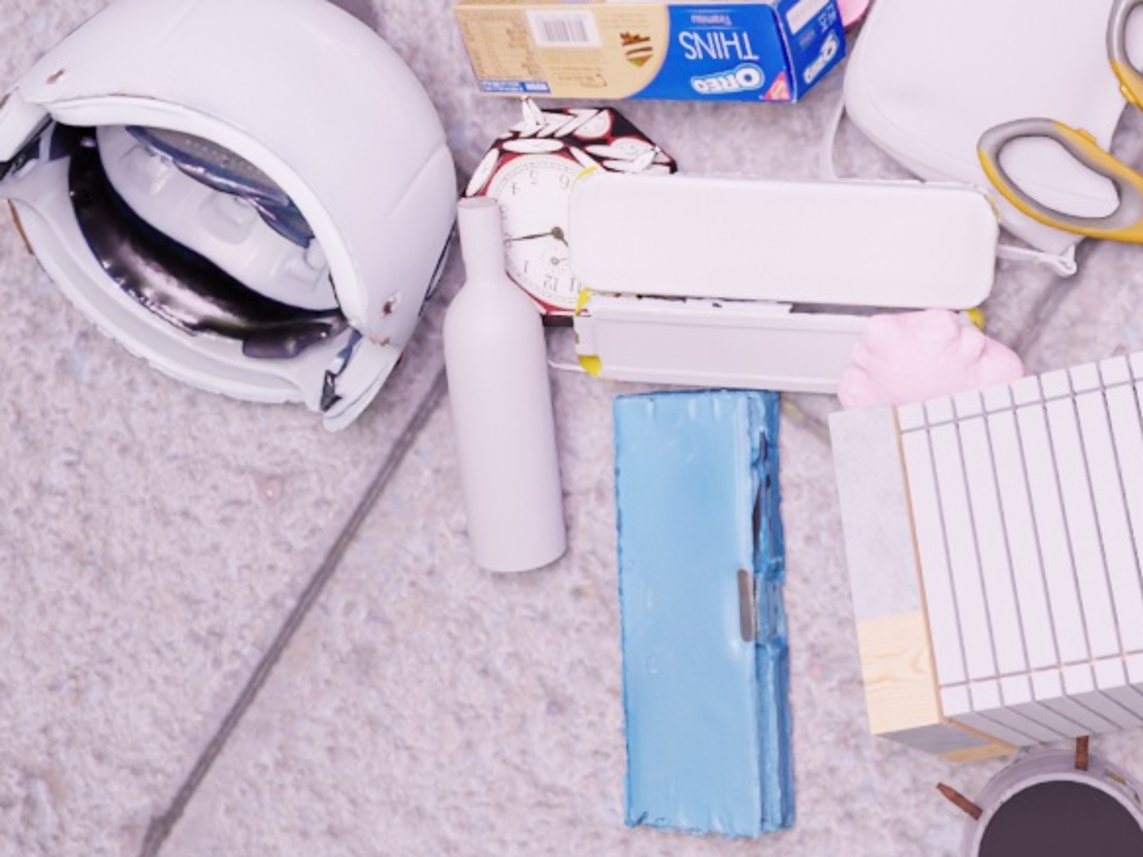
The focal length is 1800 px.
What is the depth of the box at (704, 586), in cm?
93.9
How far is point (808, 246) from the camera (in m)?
0.870
